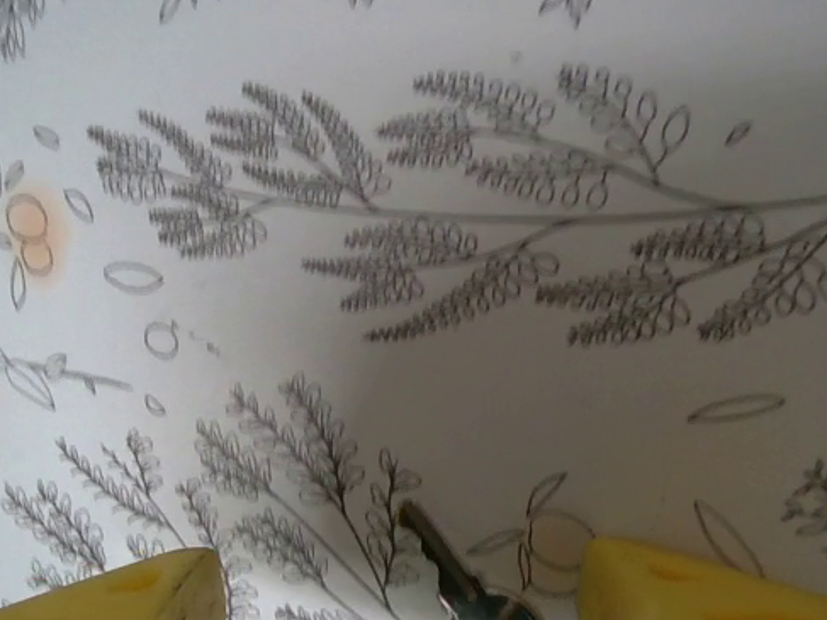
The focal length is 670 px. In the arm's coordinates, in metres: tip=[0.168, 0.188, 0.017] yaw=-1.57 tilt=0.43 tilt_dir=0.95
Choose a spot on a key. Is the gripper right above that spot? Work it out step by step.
Key: pixel (466, 595)
Going straight down, the gripper lands at: (419, 547)
Error right in the image ≈ 0.007 m
Error up in the image ≈ -0.007 m
Image right, in the arm's axes = (cos(yaw), sin(yaw)) = (cos(-1.57), sin(-1.57)) = (0.001, -1.000)
Image up, in the arm's axes = (-sin(yaw), cos(yaw)) = (1.000, 0.001)
Move = error right × image right + error up × image up = 0.007 × (0.001, -1.000) + (-0.007) × (1.000, 0.001) = (-0.007, -0.007) m
Target = tip + move = (0.168, 0.188) + (-0.007, -0.007) = (0.161, 0.181) m
Distance to move = √((-0.007)² + (-0.007)²) = 0.010 m
Lined up (within 0.02 m)? 0.010 < 0.02, so yes
